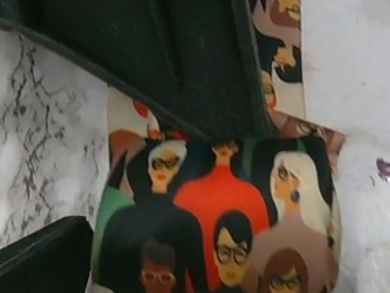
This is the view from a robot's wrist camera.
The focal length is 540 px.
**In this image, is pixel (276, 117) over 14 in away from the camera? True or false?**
false

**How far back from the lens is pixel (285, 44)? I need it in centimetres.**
19.9 cm

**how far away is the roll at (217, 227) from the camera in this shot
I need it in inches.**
5.1 in

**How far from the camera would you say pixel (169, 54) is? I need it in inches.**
6.0 in

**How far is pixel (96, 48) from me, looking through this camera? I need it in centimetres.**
15.7 cm

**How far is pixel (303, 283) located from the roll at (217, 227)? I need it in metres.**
0.026 m

